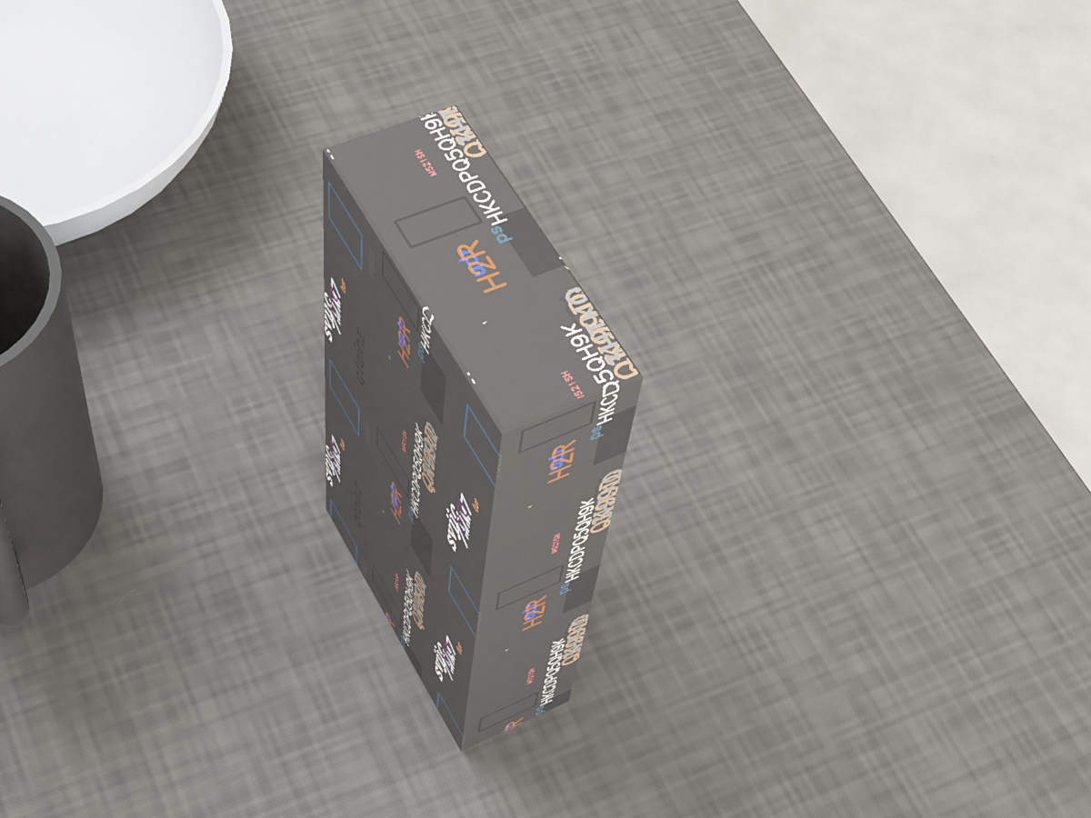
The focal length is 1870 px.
the box at column 466, row 419 camera distance: 431 millimeters
the point at column 18, row 424 camera distance: 505 millimeters
the point at column 1062, row 387 camera distance: 1581 millimeters
